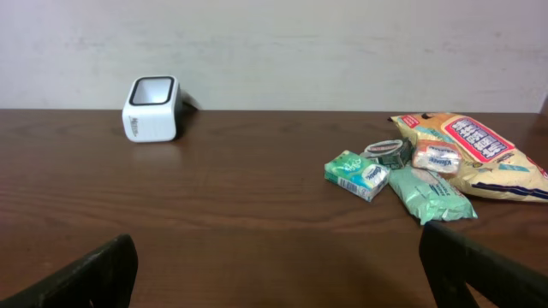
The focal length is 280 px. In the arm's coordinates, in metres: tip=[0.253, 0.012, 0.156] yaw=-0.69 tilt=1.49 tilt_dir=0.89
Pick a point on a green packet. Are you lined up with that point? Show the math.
Green packet: pixel (360, 175)
Spot straight below the gripper: below the image
Error right in the image ≈ 0.114 m
Error up in the image ≈ 0.239 m
Image right, in the arm's axes = (cos(yaw), sin(yaw)) = (cos(-0.69), sin(-0.69)) = (0.771, -0.637)
Image up, in the arm's axes = (-sin(yaw), cos(yaw)) = (0.637, 0.771)
Move = error right × image right + error up × image up = 0.114 × (0.771, -0.637) + 0.239 × (0.637, 0.771) = (0.240, 0.112) m
New position = tip + move = (0.253, 0.012) + (0.240, 0.112) = (0.493, 0.124) m
Length of the move = √(0.240² + 0.112²) = 0.265 m
Lined up (within 0.02 m)? 0.265 ≥ 0.02, so no
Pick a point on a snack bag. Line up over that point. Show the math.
Snack bag: pixel (499, 174)
Spot straight below the gripper: below the image
Error right in the image ≈ 0.267 m
Error up in the image ≈ 0.209 m
Image right, in the arm's axes = (cos(yaw), sin(yaw)) = (cos(-0.69), sin(-0.69)) = (0.771, -0.637)
Image up, in the arm's axes = (-sin(yaw), cos(yaw)) = (0.637, 0.771)
Move = error right × image right + error up × image up = 0.267 × (0.771, -0.637) + 0.209 × (0.637, 0.771) = (0.339, -0.009) m
New position = tip + move = (0.253, 0.012) + (0.339, -0.009) = (0.592, 0.003) m
Length of the move = √(0.339² + (-0.009)²) = 0.339 m
Lined up to begin with (within 0.02 m)? 0.339 ≥ 0.02, so no
